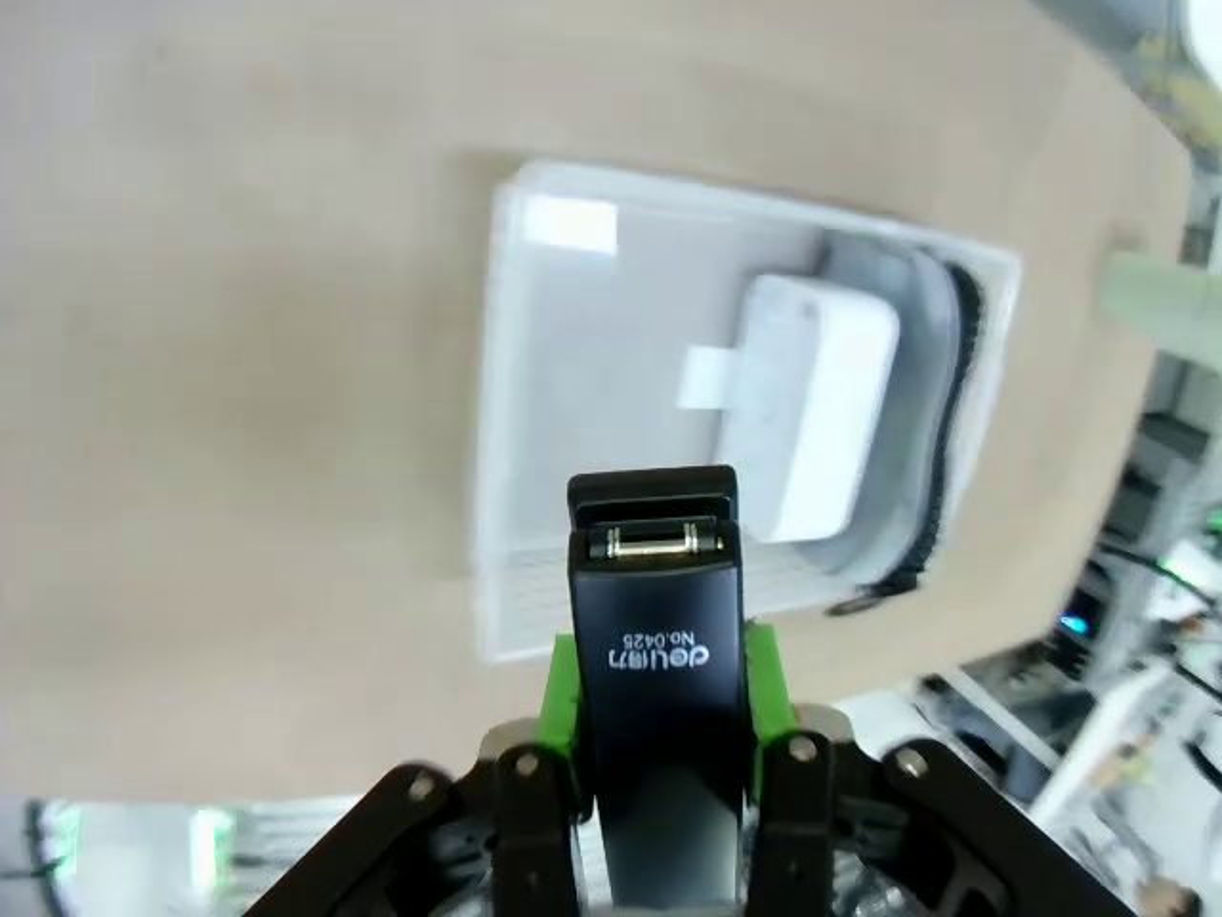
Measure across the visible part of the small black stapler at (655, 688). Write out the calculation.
Actual span ≈ 2.9 cm
Edges: (583, 694), (747, 682)
Span in the image = sqrt((747 - 583)^2 + (694 - 682)^2) = 164 px
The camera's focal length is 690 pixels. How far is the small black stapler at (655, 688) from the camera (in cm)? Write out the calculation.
Depth = focal length * actual span / span in the image = 690 * 2.9 / 164 = 12.2 cm
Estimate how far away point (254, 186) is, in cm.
24.3
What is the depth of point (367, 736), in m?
0.39
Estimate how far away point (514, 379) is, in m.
0.33
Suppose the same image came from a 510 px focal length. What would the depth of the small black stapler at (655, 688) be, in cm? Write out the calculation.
Depth = focal length * actual span / span in the image = 510 * 2.9 / 164 = 9.0 cm
